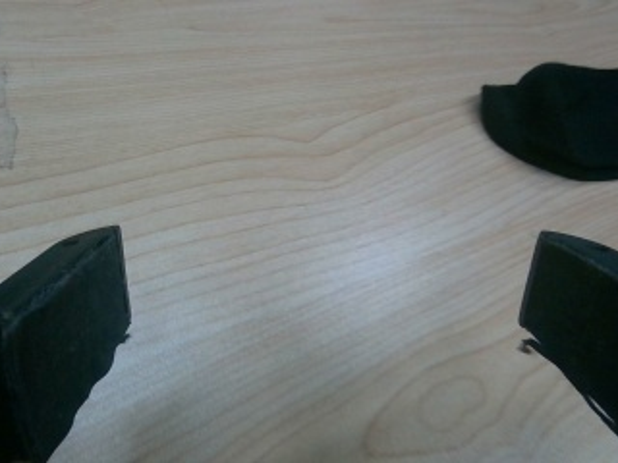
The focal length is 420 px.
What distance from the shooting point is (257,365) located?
4.90 inches

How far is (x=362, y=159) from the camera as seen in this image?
19.3cm

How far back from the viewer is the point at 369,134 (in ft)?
0.67

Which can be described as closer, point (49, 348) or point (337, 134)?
point (49, 348)

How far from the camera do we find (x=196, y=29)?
0.788 ft

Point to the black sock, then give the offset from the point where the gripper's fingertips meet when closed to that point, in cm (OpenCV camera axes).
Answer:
[595,120], offset (15.5, -6.9, 12.5)

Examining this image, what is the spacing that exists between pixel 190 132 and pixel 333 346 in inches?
4.43

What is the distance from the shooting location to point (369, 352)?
0.13 meters

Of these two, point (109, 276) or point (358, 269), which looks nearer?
point (109, 276)

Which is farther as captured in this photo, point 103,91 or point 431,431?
point 103,91

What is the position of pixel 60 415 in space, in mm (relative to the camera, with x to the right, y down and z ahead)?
(-40, 30, 65)

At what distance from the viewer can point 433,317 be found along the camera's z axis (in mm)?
147

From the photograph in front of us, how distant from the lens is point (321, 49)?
250 millimetres

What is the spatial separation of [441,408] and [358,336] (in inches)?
1.25

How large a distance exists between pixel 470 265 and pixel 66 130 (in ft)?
0.57

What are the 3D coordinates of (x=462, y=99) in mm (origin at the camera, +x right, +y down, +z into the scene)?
(87, -75, 242)

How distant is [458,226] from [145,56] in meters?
0.18

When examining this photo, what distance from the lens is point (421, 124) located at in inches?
8.62
